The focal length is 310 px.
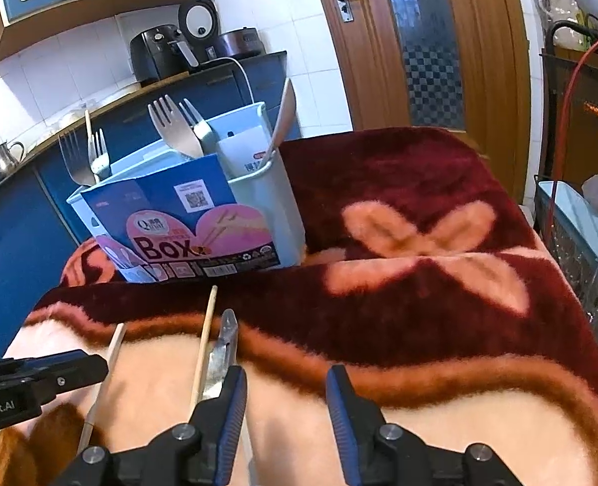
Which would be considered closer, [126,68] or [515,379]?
[515,379]

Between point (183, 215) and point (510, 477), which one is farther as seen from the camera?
point (183, 215)

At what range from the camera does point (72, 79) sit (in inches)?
36.22

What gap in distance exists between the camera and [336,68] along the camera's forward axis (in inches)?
51.45

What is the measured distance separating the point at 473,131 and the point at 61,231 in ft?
5.14

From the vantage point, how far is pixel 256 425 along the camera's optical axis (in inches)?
5.26

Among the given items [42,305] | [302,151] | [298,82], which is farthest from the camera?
[298,82]

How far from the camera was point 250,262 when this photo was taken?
0.23m

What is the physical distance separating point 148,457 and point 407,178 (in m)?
0.32

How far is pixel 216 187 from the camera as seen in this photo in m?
0.18

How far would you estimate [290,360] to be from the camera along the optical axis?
0.16 m

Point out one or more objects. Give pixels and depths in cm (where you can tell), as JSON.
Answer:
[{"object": "white chopstick", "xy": [106, 380]}, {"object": "wooden chopstick", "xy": [204, 349], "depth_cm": 17.9}]

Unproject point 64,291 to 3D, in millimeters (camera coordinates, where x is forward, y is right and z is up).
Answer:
(303, -297, -48)

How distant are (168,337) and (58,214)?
678mm

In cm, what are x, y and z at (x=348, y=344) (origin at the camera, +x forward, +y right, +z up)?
(16.2, 2.8, -5.6)

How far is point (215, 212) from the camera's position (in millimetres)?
194

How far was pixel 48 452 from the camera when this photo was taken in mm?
127

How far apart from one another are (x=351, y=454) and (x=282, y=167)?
203 millimetres
